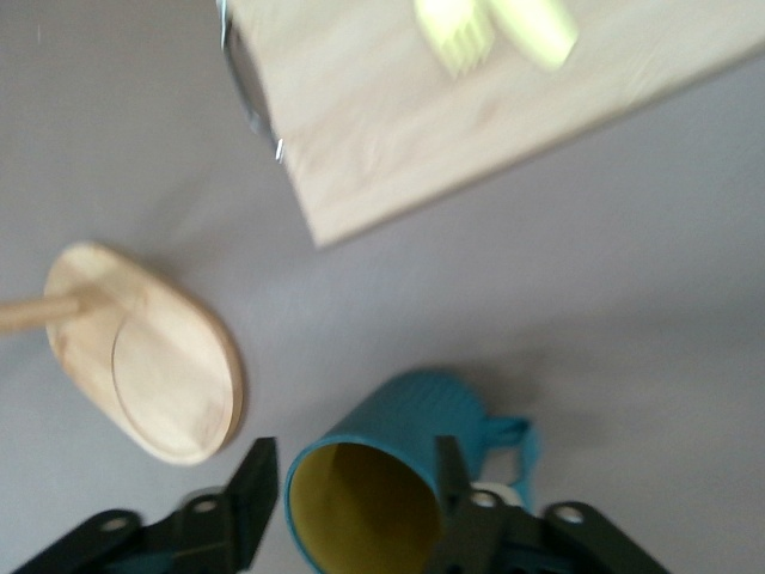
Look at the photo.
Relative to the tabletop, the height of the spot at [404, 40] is 2.2 cm.
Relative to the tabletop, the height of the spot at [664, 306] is 0.0 cm.
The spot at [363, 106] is 1.9 cm above the tabletop.
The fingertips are 12.9 cm off the tabletop.
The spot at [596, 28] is 2.2 cm above the tabletop.
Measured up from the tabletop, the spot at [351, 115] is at 1.9 cm.
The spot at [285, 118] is 1.7 cm above the tabletop.
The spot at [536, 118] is 1.8 cm above the tabletop.
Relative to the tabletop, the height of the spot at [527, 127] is 1.8 cm.
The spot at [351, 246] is 0.0 cm above the tabletop.
